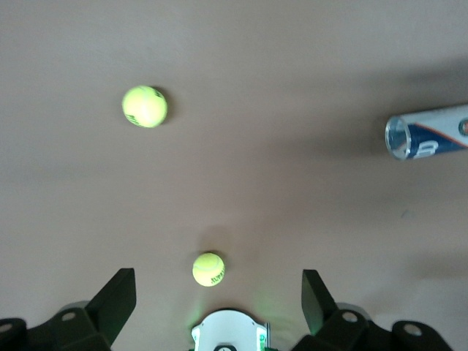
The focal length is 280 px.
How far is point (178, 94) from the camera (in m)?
0.497
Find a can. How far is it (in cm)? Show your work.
Position in the image: (428, 133)
Opposite edges: (424, 111), (431, 155)
Span in the image = sqrt((431 - 424)^2 + (155 - 111)^2) = 45 px
True span: about 7.4 cm
Depth = focal length * true span / span in the image = 280 * 7.4 / 45 = 46.0 cm
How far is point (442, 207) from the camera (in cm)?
57.2
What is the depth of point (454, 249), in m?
0.611
